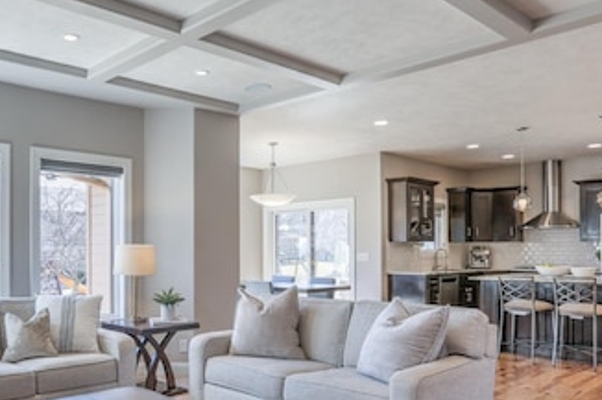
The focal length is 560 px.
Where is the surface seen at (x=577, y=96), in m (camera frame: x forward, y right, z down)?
(5.90, 2.50, -0.94)

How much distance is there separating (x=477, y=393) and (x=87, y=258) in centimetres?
352

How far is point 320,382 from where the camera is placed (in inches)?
132

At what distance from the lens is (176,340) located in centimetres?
530

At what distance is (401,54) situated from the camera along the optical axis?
4559 millimetres

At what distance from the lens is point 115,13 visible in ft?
10.9

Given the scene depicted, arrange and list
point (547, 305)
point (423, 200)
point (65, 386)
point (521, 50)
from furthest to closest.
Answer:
point (423, 200) > point (547, 305) > point (521, 50) > point (65, 386)

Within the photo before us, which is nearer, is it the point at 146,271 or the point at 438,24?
the point at 438,24

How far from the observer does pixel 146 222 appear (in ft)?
18.0

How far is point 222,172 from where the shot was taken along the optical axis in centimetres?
564

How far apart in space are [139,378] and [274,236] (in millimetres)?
5222

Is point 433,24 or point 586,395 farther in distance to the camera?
point 586,395

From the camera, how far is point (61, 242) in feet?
16.0

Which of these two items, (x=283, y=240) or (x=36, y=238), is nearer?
(x=36, y=238)

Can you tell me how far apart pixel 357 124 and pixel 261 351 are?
355 cm

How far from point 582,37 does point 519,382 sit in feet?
9.89

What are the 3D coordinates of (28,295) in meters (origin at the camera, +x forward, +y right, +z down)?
(4.47, -2.35, 0.83)

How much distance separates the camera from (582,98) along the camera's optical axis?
19.6ft

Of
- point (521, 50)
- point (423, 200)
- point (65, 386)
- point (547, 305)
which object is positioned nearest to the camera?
point (65, 386)

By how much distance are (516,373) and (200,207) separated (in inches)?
138

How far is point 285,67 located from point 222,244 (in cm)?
193

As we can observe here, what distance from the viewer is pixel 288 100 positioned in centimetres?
547

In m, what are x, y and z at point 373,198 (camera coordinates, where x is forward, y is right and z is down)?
(8.78, 1.02, 0.00)
